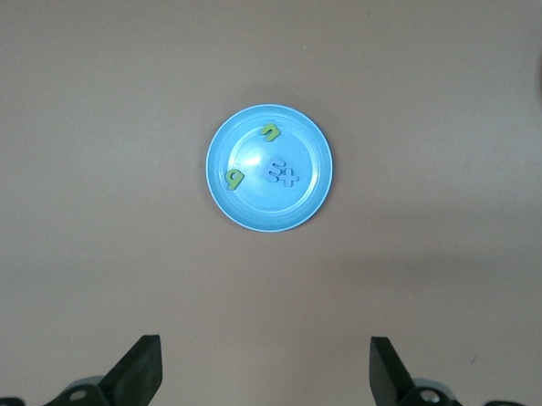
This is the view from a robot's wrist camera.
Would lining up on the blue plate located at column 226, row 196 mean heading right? no
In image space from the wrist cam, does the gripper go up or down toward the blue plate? Needs to go up.
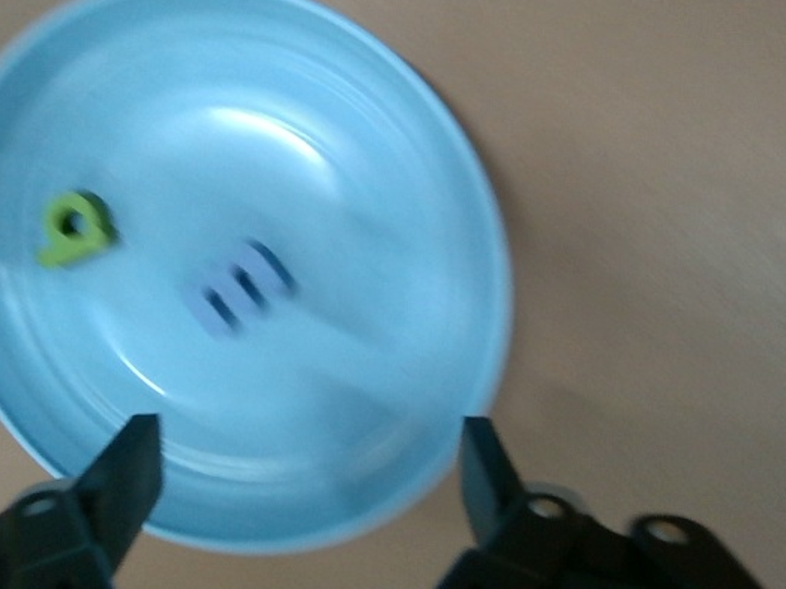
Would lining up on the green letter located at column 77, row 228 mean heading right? no
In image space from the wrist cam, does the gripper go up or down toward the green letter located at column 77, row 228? Needs to go up.
